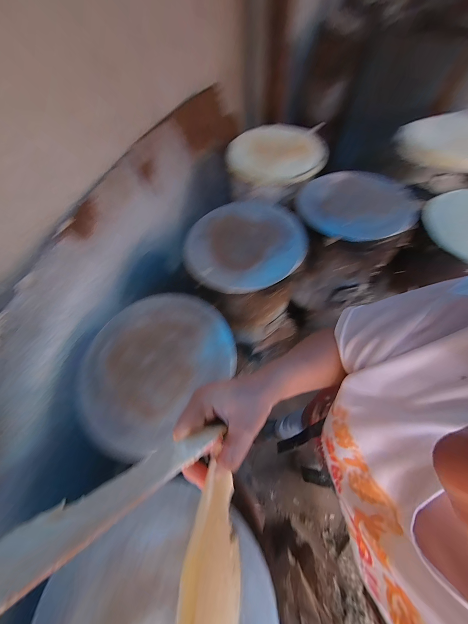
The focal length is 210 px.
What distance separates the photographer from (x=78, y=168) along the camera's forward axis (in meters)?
0.729

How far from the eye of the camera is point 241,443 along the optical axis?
0.197 meters

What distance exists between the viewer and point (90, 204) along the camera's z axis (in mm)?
651

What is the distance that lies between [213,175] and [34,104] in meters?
0.735

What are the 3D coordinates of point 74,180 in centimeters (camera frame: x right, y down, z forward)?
(-54.9, -45.5, 73.5)

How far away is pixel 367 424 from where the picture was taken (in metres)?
0.225

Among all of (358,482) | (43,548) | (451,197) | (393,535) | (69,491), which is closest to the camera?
(43,548)

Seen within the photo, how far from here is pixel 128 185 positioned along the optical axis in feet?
2.574

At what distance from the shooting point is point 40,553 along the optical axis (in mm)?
65

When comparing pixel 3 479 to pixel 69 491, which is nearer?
pixel 3 479

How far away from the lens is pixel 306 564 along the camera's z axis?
79.1 cm

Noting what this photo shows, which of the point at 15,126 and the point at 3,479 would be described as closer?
the point at 3,479

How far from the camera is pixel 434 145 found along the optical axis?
3.330 feet

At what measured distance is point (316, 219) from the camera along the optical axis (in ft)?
2.381

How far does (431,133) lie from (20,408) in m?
1.830

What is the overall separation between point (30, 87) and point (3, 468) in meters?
0.967

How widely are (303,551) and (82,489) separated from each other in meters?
0.862

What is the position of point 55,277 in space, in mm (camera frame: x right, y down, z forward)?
(-490, -94, 586)

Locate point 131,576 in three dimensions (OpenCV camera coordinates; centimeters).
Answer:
(-17.4, 44.9, 36.1)

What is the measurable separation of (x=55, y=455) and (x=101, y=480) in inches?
5.40

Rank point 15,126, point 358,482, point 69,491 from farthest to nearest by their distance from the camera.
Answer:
point 15,126 → point 69,491 → point 358,482

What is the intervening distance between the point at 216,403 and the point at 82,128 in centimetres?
94.7

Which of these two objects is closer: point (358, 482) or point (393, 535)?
point (393, 535)
